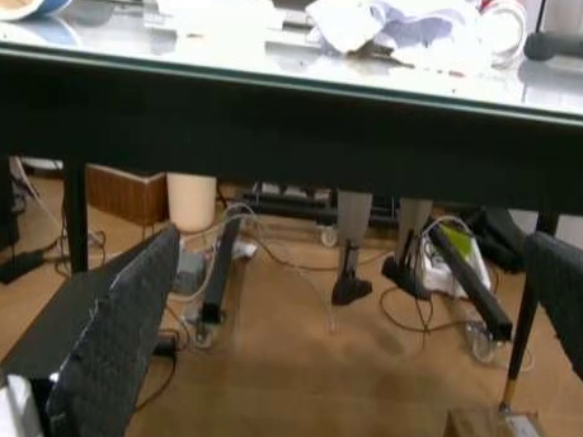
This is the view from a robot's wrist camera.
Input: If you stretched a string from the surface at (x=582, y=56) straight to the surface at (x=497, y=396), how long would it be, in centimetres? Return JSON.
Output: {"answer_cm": 84.6}
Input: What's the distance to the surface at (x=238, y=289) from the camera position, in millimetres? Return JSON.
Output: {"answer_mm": 1657}
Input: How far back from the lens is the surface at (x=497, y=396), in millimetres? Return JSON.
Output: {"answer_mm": 1293}
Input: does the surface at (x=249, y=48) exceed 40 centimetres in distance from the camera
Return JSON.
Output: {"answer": false}
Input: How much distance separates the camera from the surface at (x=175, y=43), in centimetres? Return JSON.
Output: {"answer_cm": 26.6}
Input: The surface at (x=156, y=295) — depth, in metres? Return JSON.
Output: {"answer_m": 0.106}
